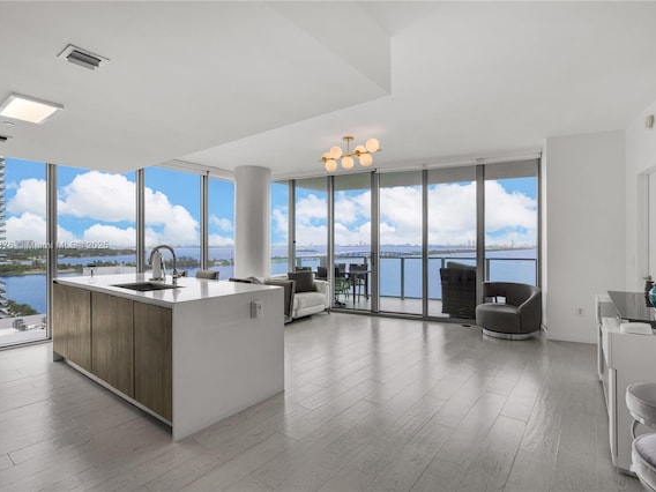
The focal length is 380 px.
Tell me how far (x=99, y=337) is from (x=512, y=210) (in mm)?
5690

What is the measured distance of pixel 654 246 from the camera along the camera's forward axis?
12.9 ft

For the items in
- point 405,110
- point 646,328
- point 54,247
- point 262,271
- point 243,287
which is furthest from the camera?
point 262,271

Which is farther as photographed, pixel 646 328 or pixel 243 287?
pixel 243 287

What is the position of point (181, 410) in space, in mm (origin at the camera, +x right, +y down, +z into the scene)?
(-997, 1123, 2600)

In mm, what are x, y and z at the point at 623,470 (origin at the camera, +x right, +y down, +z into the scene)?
(1729, 1316, 2216)

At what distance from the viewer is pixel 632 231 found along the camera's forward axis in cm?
435

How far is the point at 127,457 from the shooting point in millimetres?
2377

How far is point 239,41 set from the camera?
205 cm

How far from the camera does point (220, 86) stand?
8.35ft

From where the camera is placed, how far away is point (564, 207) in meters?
4.95

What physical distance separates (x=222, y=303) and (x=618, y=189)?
4.85 metres

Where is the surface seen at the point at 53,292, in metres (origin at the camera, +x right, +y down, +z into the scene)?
(-2.99, 0.51, 4.16)

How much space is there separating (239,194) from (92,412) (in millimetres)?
4519

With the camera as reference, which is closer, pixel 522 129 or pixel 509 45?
pixel 509 45

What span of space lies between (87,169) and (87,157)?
1.09 metres

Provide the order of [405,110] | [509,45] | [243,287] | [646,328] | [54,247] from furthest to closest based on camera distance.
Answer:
[54,247]
[405,110]
[243,287]
[509,45]
[646,328]

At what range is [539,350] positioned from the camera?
4.57m

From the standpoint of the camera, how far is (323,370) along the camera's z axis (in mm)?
3910

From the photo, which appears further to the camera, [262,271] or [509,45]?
[262,271]

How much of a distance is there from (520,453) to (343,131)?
3777mm

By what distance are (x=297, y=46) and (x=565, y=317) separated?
4835 millimetres

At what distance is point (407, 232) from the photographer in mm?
6742
